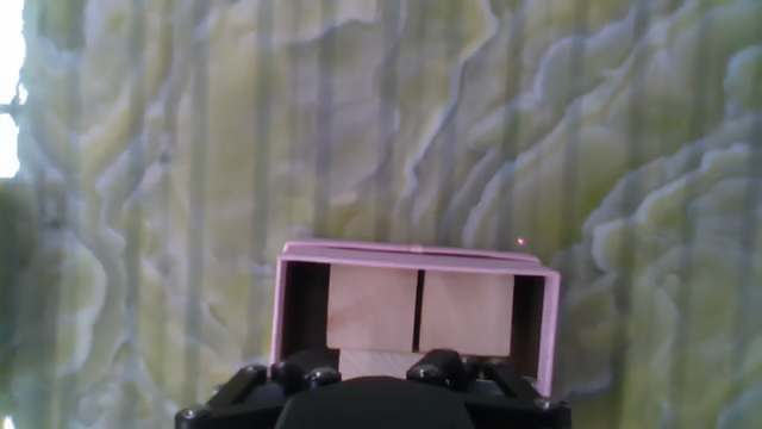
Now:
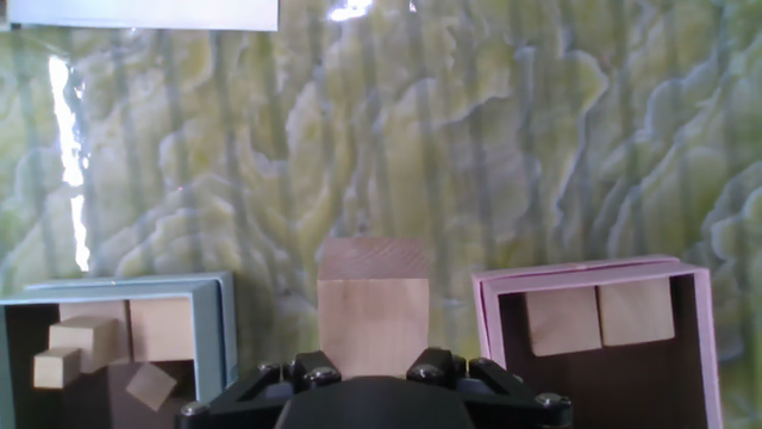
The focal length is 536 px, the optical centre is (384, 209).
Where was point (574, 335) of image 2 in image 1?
[381, 329]
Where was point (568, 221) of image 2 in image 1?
[422, 191]
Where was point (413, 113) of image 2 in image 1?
[251, 21]
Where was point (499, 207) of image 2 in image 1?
[341, 161]
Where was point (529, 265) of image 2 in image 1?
[367, 238]
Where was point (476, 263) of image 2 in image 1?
[303, 226]
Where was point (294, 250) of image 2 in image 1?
[72, 172]
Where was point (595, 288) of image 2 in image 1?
[419, 274]
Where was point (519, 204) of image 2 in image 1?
[366, 160]
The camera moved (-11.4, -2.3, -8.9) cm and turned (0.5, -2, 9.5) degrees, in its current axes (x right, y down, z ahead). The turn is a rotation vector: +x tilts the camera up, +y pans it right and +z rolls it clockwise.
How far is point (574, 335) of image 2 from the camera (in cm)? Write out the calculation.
Same point in image 1: (381, 329)
Lens distortion: small
Without the rotation = (381, 329) rotated by (-0.5, 2, -9.5) degrees = (420, 331)
Parallax in x = 420 − 574 = -154 px
Pixels from centre = 420 − 384 = 36 px
Depth = (focal length × move right − pixels from centre × move ahead) ÷ parallax = (536 × (-11.4) − 36 × (-8.9)) ÷ (-154) = (-6110.4 − (-320.4)) ÷ (-154) = -5790 ÷ (-154) = 37.6 cm
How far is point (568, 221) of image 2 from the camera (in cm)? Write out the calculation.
Same point in image 1: (422, 191)
Lens distortion: small
Without the rotation = (422, 191) rotated by (-0.5, 2, -9.5) degrees = (438, 188)
Parallax in x = 438 − 568 = -130 px
Pixels from centre = 438 − 384 = 54 px
Depth = (focal length × move right − pixels from centre × move ahead) ÷ parallax = (536 × (-11.4) − 54 × (-8.9)) ÷ (-130) = (-6110.4 − (-480.6)) ÷ (-130) = -5629.8 ÷ (-130) = 43.3 cm
